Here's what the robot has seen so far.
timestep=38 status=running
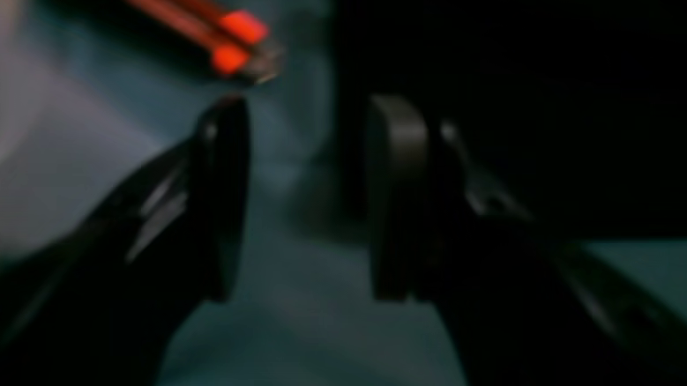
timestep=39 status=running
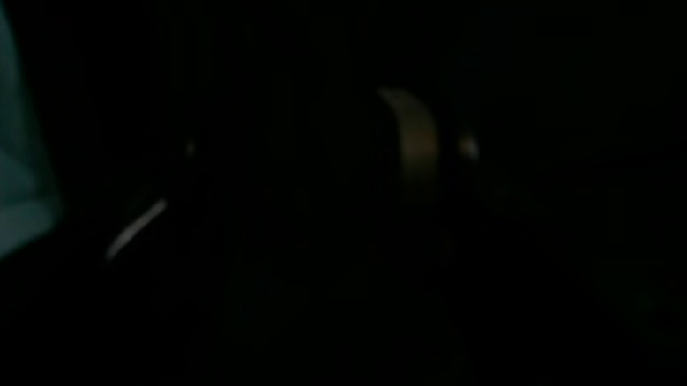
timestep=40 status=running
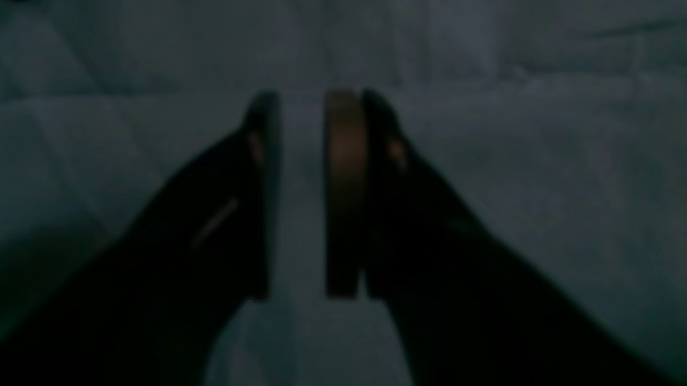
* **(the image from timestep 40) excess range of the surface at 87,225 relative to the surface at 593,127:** 3 centimetres
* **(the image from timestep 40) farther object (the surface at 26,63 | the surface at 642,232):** the surface at 26,63
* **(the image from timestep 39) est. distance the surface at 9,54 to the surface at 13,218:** 6 centimetres
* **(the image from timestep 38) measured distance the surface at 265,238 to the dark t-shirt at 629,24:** 25 centimetres
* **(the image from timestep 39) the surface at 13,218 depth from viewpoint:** 15 centimetres
